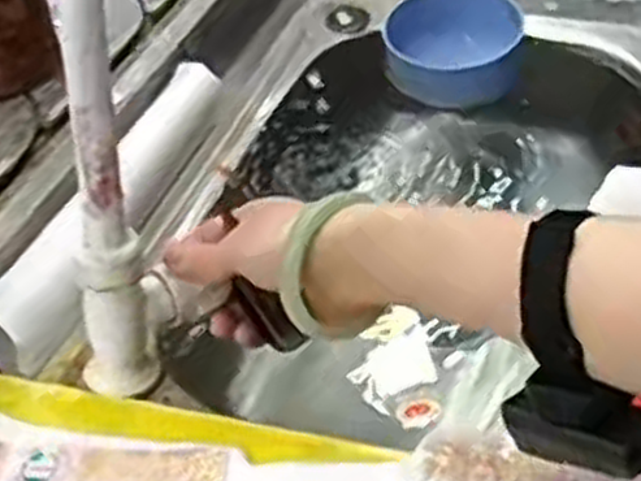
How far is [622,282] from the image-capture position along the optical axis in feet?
1.245

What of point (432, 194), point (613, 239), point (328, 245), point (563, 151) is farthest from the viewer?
point (563, 151)

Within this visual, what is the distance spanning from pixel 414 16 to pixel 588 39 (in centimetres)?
14.4

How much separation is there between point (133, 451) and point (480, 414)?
19.2 cm

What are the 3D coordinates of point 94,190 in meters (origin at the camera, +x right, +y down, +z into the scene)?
(-0.109, -0.025, 0.506)

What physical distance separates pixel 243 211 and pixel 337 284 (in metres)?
0.091

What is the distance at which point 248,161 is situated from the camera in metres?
0.727

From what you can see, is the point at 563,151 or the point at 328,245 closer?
the point at 328,245

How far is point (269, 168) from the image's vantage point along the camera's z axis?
726mm

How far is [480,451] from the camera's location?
1.648ft

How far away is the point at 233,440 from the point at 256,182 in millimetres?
237

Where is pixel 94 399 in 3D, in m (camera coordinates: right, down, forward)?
(-0.120, 0.085, 0.557)

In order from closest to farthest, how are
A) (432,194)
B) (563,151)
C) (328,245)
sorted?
1. (328,245)
2. (432,194)
3. (563,151)

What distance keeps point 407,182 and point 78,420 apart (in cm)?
27.6

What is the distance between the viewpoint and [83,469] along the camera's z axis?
0.526m

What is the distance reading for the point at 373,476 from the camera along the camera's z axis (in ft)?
1.652

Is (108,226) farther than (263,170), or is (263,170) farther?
(263,170)

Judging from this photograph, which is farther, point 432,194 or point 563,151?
point 563,151

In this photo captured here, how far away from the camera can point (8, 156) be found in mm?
711

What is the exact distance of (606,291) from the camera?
384 mm

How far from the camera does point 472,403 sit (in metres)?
0.580

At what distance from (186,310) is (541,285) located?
234 mm

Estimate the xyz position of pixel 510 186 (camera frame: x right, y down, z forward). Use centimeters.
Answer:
(13.5, -3.8, 70.7)
